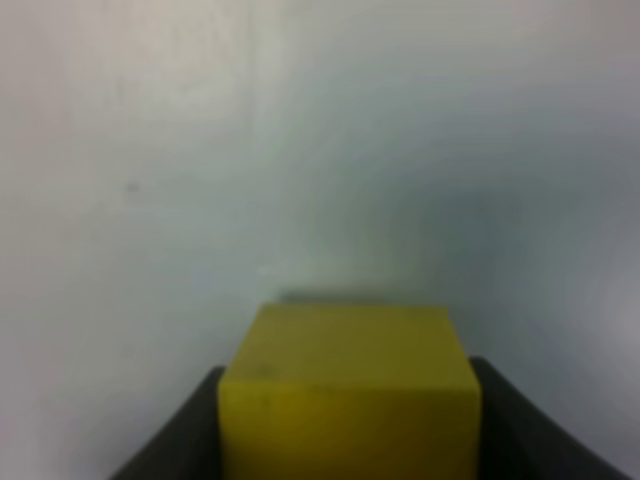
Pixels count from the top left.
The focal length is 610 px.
Any idea how far the yellow block near (350,385) is from point (321,386)? Report lengths in centimeters.
0.5 centimeters
